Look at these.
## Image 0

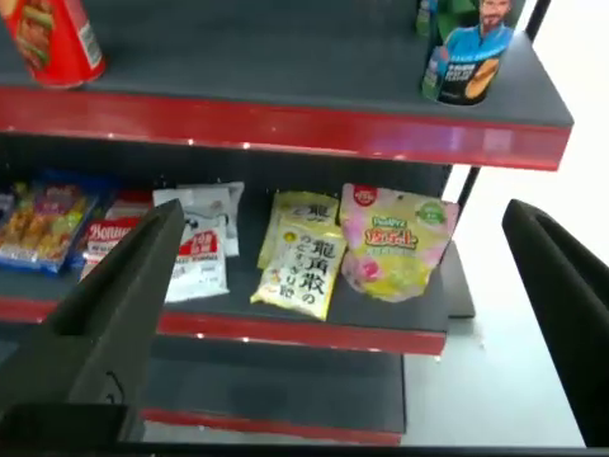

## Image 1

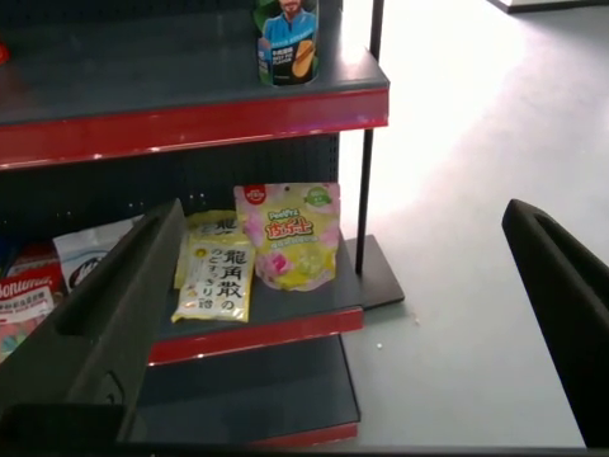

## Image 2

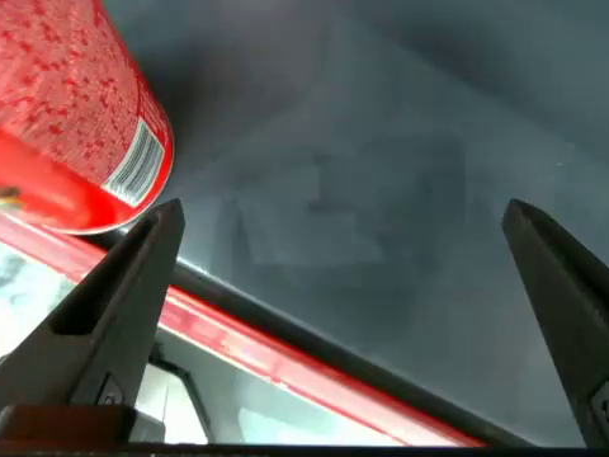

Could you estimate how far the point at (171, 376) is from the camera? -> ~93.1 cm
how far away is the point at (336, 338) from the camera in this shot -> ~17.3 cm
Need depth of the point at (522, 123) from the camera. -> ~20.5 cm
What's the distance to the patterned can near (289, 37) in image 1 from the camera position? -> ~39.9 cm
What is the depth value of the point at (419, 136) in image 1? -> ~207.6 cm
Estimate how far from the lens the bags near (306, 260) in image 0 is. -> ~75.0 cm
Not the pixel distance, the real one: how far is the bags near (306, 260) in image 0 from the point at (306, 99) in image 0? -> ~41.5 cm
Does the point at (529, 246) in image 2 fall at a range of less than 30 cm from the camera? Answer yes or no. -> yes
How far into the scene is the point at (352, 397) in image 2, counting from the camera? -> ~17.3 cm
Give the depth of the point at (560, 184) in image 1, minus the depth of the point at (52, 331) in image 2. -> 179.6 cm
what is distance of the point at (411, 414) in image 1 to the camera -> ~114.4 cm
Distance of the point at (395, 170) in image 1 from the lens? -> ~189.8 cm
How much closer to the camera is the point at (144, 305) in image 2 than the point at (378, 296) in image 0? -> 62.3 cm
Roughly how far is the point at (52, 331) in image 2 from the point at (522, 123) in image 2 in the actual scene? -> ~21.1 cm
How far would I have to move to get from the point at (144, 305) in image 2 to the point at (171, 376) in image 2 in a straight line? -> ~92.1 cm
